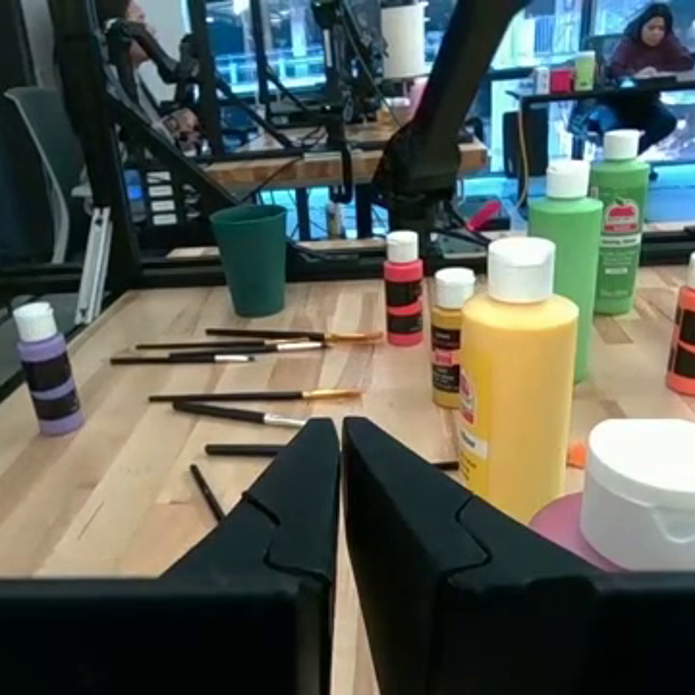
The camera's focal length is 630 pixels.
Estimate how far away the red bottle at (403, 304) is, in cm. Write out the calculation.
Physical size ≈ 10.1 cm
Edges: (403, 232), (403, 344)
Size in the image = 344 − 232 = 112 px
Depth = focal length × physical size ÷ size in the image = 630 × 10.1 ÷ 112 = 56.8 cm
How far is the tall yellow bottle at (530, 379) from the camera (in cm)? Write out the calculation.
Physical size ≈ 4.7 cm
Edges: (460, 374), (572, 383)
Size in the image = √((572 − 460)² + (383 − 374)²) = 112 px
Depth = focal length × physical size ÷ size in the image = 630 × 4.7 ÷ 112 = 26.4 cm
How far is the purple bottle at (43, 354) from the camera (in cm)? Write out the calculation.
Physical size ≈ 10.4 cm
Edges: (31, 303), (64, 434)
Size in the image = √((64 − 31)² + (434 − 303)²) = 135 px
Depth = focal length × physical size ÷ size in the image = 630 × 10.4 ÷ 135 = 48.5 cm
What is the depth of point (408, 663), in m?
0.072
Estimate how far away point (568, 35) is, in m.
3.610
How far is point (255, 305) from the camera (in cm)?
67.1
